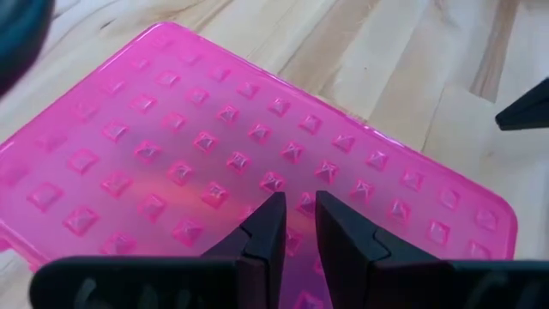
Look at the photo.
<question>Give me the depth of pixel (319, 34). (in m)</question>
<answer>0.230</answer>
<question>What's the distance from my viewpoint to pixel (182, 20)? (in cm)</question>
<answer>22.2</answer>
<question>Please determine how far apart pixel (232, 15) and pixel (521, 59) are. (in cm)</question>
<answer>25.6</answer>
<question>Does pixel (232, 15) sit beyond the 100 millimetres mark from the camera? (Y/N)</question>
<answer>Y.</answer>
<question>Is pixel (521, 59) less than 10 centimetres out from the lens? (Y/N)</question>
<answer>N.</answer>
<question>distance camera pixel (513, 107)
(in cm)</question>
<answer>17.0</answer>
